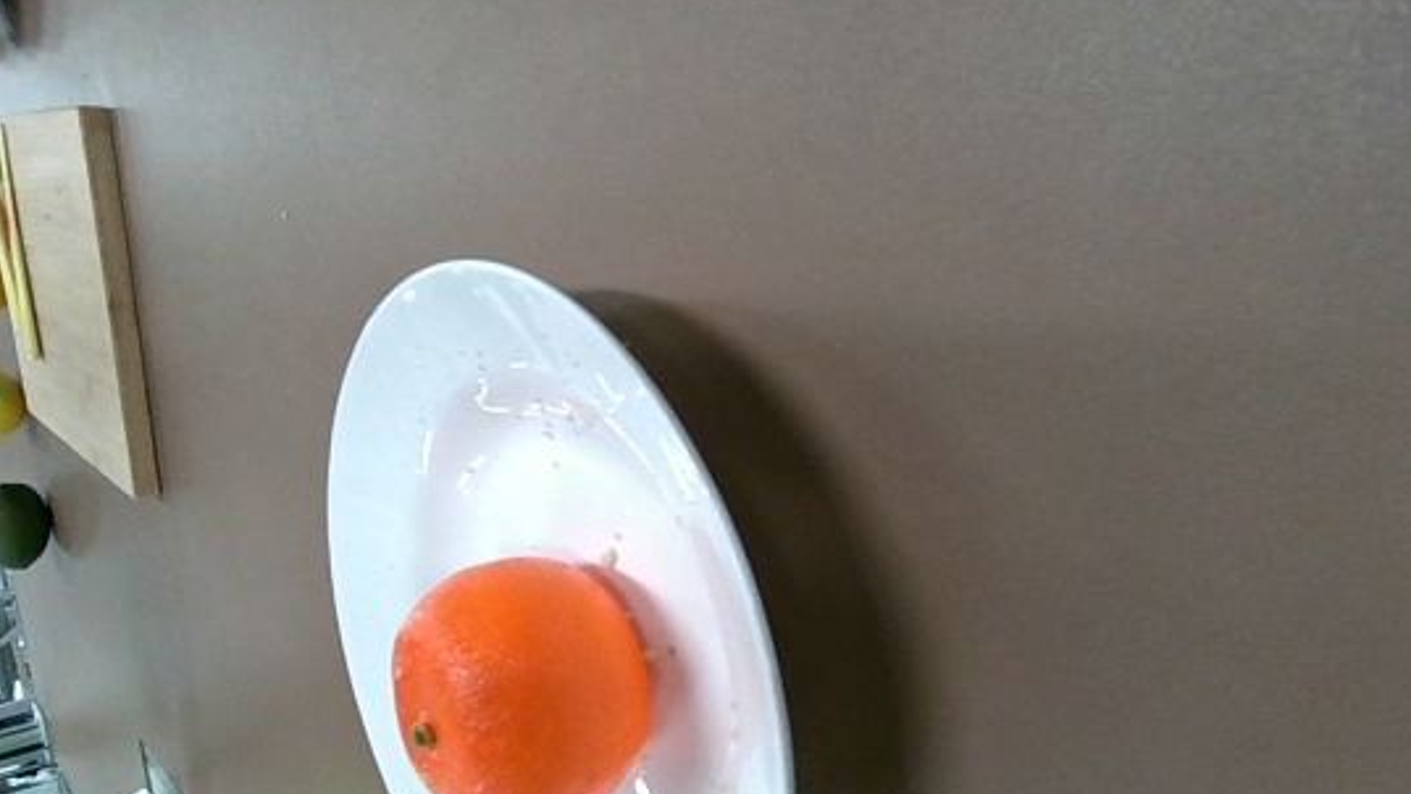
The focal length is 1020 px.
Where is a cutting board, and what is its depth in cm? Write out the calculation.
Location: (85, 385)
Edges: (50, 110), (95, 467)
Size in pixels = sqrt((95 - 50)^2 + (467 - 110)^2) = 360 px
True size: about 24.0 cm
Distance = focal length * true size / size in pixels = 1020 * 24.0 / 360 = 68.0 cm
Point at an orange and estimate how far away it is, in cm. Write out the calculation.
Location: (518, 658)
Edges: (403, 733), (643, 653)
Size in pixels = sqrt((643 - 403)^2 + (733 - 653)^2) = 253 px
True size: about 6.6 cm
Distance = focal length * true size / size in pixels = 1020 * 6.6 / 253 = 26.6 cm
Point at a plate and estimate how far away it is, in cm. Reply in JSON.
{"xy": [500, 429], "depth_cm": 30.9}
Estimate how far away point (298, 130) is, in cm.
40.2
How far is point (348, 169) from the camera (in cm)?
37.8
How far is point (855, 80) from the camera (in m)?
0.204
